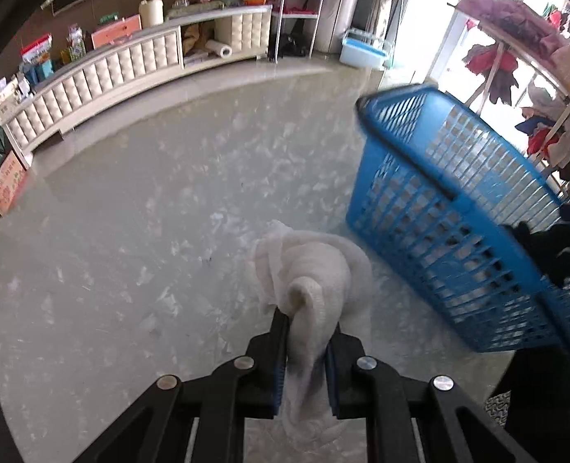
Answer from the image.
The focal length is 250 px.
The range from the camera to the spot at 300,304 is four inches.
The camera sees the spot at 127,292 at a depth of eight inches.
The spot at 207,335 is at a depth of seven inches.
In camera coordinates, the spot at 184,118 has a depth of thirteen inches.
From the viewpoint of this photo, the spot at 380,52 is fifty-seven inches away.
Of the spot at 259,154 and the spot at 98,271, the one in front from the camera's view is the spot at 98,271.
